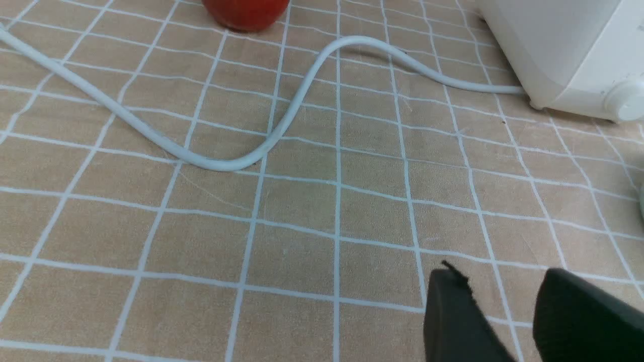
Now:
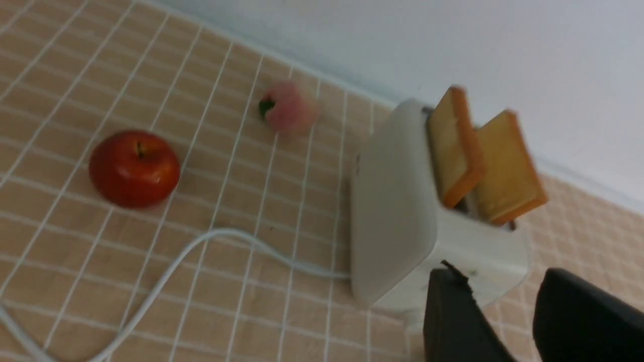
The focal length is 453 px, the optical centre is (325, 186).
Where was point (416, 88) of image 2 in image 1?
out of view
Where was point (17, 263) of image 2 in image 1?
[132, 75]
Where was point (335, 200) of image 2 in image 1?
[466, 33]
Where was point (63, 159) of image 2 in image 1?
out of view
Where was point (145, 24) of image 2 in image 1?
out of view
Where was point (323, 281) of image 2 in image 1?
[486, 98]
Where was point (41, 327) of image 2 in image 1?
[176, 129]
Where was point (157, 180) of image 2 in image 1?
out of view
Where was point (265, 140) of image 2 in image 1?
out of view
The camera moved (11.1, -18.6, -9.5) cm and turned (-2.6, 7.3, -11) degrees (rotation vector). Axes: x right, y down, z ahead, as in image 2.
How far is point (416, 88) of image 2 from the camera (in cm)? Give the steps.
Same point in image 1: out of view, so can't triangulate
Estimated depth ≈ 79.1 cm
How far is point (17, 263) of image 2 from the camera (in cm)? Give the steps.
Same point in image 1: (132, 75)
Lens distortion: small
Corrected for the turn = (132, 75) rotated by (2.6, -7.3, 11) degrees = (86, 2)
Disparity in y = 2 − 263 = -261 px
Pixels from centre = 2 − 186 = -184 px
Depth = (focal length × move down − pixels from centre × move ahead) / disparity = (453 × (-18.6) − (-184) × (-9.5)) / (-261) = (-8425.8 − 1748) / (-261) = -10173.8 / (-261) = 39.0 cm
